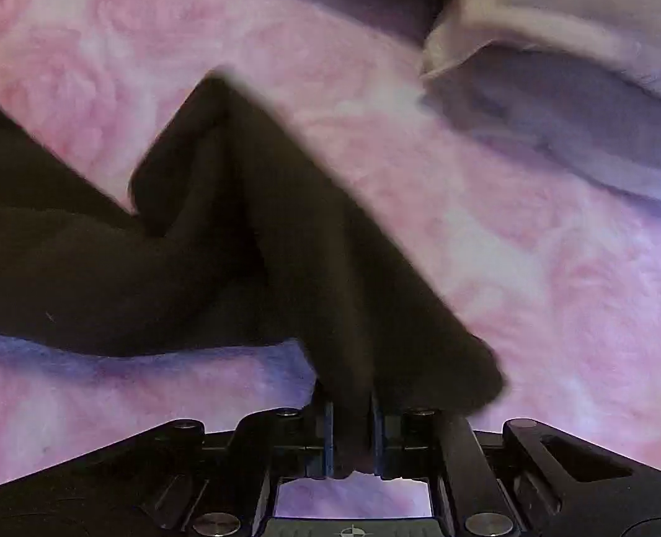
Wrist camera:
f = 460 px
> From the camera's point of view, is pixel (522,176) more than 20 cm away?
Yes.
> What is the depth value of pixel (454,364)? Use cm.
16.8 cm or so.
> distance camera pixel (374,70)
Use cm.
Roughly 30.0 cm.
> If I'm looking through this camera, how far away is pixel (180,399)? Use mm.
That's 142 mm.
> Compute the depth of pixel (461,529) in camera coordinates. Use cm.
That's 5.7 cm.
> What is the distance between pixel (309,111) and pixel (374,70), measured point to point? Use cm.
Roughly 8.1 cm.
